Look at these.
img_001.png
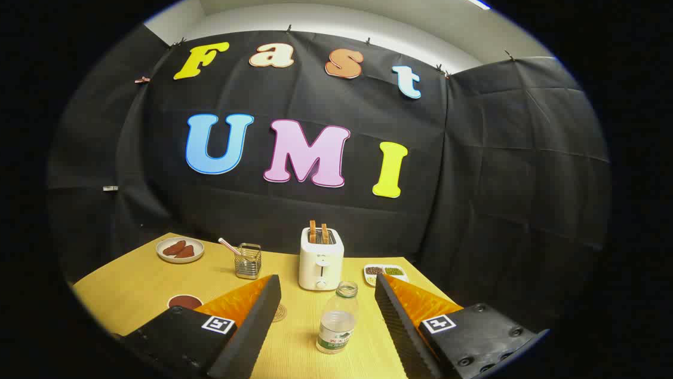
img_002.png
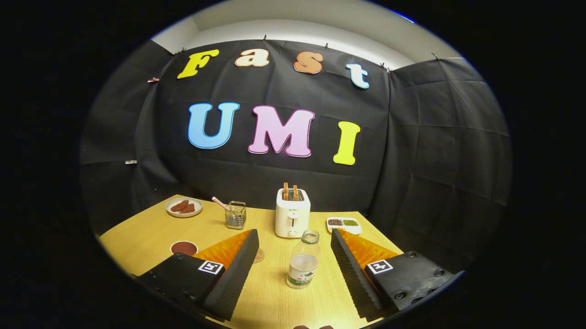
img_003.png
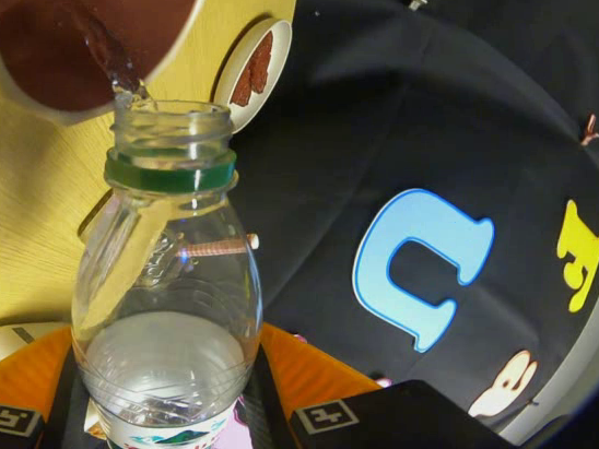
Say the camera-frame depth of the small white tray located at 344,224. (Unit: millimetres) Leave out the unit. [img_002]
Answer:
585
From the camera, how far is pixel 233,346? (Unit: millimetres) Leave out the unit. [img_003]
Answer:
99
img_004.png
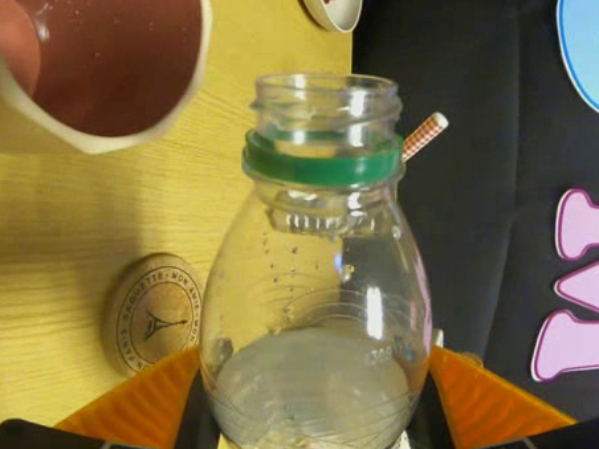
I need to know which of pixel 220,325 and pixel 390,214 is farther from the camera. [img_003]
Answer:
pixel 390,214
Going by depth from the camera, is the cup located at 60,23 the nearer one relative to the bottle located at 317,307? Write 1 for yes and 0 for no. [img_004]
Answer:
0
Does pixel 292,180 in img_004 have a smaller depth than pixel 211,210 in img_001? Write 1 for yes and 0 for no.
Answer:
1
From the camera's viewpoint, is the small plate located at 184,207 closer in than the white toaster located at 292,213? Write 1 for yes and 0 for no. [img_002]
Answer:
0
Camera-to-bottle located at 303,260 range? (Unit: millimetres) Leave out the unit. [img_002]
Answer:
221
